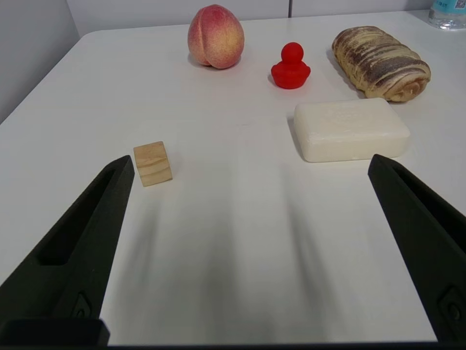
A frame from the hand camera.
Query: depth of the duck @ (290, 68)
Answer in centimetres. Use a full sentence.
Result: The duck @ (290, 68) appears at a camera distance of 35.7 cm.
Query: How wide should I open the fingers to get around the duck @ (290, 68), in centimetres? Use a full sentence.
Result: The physical width of the duck @ (290, 68) comes out to 3.7 cm.
